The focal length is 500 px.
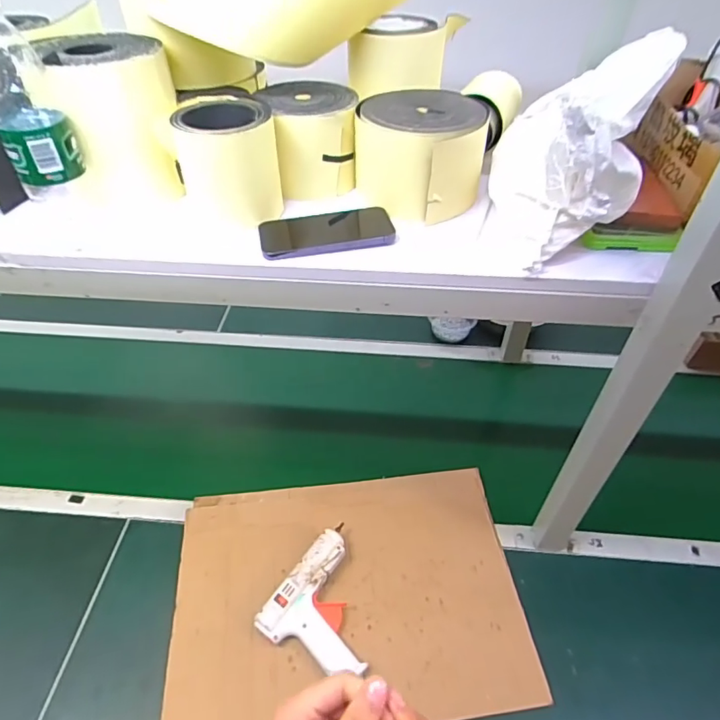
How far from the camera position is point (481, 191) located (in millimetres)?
598

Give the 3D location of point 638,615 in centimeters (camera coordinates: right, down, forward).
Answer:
(41.8, 38.4, 74.3)

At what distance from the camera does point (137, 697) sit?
65.8cm

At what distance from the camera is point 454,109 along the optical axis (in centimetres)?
55.8

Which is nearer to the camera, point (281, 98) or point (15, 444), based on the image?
point (281, 98)

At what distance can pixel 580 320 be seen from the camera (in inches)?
40.01

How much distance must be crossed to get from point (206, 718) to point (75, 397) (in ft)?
2.661

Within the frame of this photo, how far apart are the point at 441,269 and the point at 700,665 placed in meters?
0.675

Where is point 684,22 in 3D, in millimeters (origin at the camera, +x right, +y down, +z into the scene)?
(465, -483, 708)

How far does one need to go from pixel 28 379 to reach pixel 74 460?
434 millimetres

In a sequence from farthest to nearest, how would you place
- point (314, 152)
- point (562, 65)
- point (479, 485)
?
point (479, 485)
point (562, 65)
point (314, 152)

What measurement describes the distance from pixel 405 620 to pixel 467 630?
89mm

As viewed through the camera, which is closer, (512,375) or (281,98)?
(281,98)

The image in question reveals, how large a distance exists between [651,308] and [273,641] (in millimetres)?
627

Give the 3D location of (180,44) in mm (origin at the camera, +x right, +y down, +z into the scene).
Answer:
(-212, -373, 586)

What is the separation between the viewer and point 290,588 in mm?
715

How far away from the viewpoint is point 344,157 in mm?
594

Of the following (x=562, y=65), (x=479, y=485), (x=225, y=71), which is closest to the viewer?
(x=225, y=71)

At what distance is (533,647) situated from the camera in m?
0.693

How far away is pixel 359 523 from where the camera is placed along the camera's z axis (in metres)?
0.813

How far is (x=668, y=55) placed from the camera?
1.757 feet

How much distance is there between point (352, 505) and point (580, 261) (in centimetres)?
52.4

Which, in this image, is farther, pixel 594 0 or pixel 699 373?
pixel 699 373
